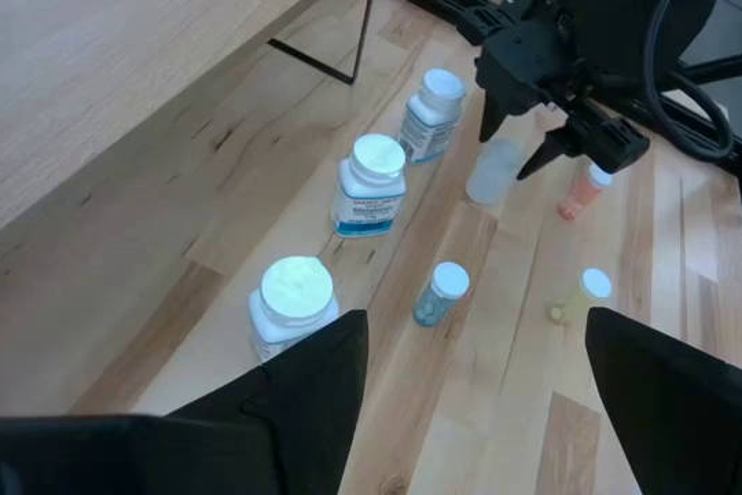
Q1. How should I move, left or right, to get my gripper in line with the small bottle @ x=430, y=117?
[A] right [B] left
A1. [B]

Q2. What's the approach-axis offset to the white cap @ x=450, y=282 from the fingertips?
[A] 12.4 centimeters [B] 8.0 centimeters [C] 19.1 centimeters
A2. [C]

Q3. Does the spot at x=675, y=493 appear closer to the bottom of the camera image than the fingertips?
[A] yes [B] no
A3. [A]

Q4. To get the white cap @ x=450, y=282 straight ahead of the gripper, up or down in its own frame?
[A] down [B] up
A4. [A]

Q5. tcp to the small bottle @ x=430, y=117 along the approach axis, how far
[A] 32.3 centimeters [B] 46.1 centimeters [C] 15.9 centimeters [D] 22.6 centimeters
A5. [A]

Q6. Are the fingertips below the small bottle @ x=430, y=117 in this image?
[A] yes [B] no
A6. [A]

